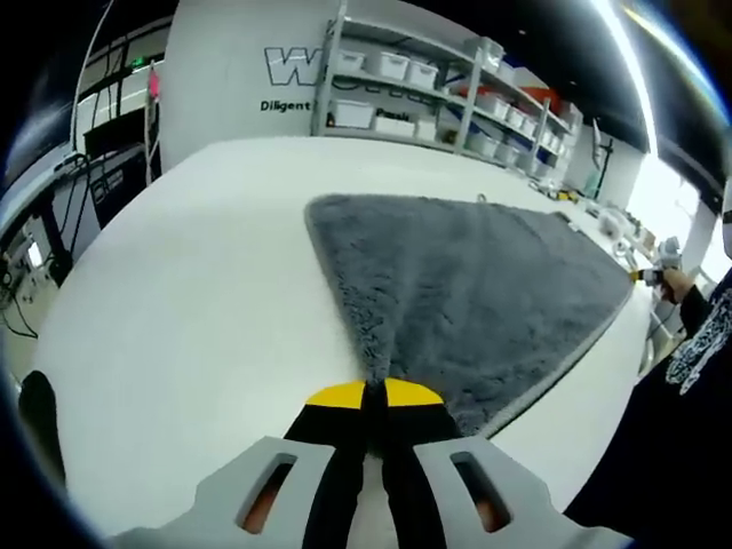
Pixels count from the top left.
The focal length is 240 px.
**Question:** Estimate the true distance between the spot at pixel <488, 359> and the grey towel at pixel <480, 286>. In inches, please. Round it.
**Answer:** 3in

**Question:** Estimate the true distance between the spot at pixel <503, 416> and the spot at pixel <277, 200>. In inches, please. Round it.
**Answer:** 13in

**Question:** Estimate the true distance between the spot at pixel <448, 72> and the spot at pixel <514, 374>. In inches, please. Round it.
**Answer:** 132in

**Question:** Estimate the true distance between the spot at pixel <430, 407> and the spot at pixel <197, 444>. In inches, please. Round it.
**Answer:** 4in

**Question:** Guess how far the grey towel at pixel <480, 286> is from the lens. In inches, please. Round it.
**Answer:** 8in

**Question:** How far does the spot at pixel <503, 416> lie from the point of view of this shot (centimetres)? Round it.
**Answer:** 11cm

